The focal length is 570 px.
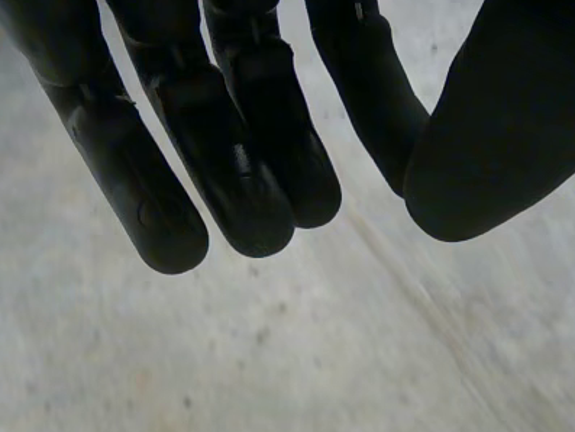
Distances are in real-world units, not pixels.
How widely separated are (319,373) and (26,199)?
505 millimetres

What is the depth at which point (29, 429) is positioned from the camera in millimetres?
601

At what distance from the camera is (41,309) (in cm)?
70.0

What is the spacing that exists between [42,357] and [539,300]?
22.01 inches

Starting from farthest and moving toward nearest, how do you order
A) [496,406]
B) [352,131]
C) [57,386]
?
[352,131] → [57,386] → [496,406]

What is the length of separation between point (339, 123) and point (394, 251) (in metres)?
0.23

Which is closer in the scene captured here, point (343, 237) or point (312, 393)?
point (312, 393)

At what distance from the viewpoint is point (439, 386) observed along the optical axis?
0.55 m

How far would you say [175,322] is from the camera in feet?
2.14

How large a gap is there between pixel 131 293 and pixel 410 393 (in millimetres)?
350

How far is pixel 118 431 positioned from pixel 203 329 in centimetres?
13.7

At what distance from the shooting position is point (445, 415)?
530 mm

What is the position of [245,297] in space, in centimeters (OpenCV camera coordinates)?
(-4.8, 9.5, 65.8)

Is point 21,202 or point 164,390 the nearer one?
point 164,390

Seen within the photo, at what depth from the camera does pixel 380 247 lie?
66.9cm

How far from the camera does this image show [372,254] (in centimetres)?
66.4

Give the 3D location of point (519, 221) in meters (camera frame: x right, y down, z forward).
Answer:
(0.274, 0.006, 0.657)

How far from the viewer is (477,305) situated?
23.54 inches

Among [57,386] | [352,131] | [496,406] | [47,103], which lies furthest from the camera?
[47,103]

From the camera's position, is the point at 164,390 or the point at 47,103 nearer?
the point at 164,390

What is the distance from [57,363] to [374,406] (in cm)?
36.1

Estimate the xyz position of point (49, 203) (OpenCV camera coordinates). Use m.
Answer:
(-0.328, -0.016, 0.813)

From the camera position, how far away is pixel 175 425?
0.57m
